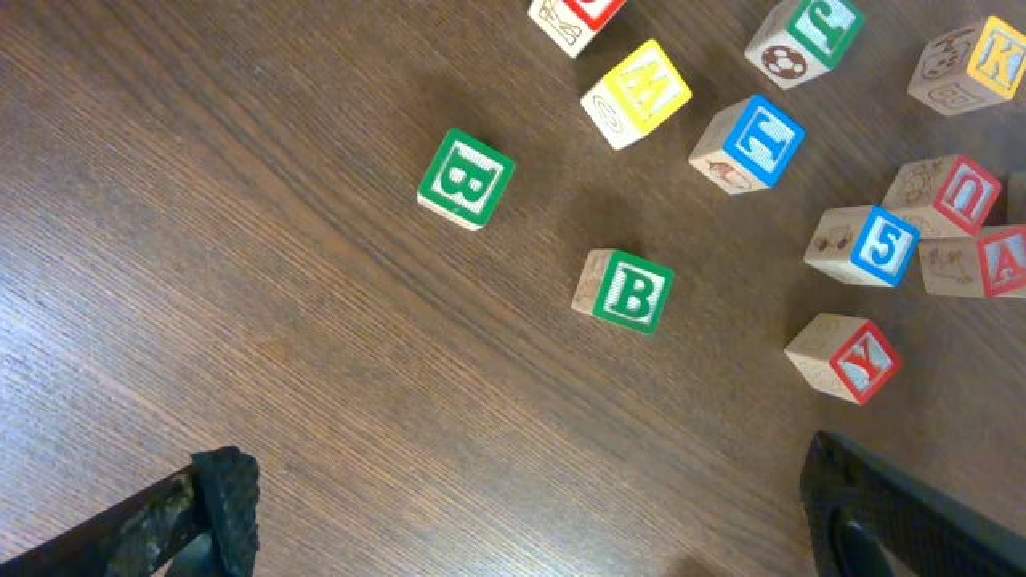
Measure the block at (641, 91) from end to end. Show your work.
Real size ≈ 3.9 cm
Edge pixels: (599, 127), (672, 67)
Size in the image = sqrt((672 - 599)^2 + (127 - 67)^2) = 94 px
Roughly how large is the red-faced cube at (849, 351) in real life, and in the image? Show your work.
Real size ≈ 4.2 cm
Edge pixels: (815, 386), (876, 325)
Size in the image = sqrt((876 - 815)^2 + (386 - 325)^2) = 86 px
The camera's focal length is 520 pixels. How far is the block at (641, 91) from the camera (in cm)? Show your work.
Distance from the camera = focal length * real size / size in the image = 520 * 3.9 / 94 = 21.6 cm
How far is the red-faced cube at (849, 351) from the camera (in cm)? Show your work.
Distance from the camera = focal length * real size / size in the image = 520 * 4.2 / 86 = 25.4 cm
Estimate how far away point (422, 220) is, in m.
0.23
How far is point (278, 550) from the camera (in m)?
0.23
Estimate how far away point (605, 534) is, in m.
0.26
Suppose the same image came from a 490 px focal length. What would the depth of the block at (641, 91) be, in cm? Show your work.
Distance from the camera = focal length * real size / size in the image = 490 * 3.9 / 94 = 20.3 cm
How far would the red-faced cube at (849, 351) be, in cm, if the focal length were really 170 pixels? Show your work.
Distance from the camera = focal length * real size / size in the image = 170 * 4.2 / 86 = 8.3 cm
